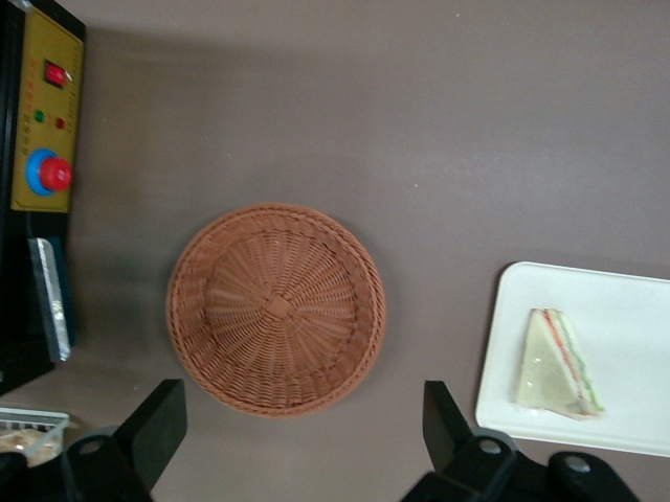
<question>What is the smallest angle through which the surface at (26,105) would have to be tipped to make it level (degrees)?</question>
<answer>86</answer>
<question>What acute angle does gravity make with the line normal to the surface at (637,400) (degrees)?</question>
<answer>0</answer>
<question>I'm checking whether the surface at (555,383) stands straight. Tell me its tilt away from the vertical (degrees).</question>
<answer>0</answer>
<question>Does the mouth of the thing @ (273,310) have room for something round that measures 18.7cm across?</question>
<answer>Yes</answer>
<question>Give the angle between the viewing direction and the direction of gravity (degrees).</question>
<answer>6</answer>
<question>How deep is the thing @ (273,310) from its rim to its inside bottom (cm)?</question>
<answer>4.3</answer>
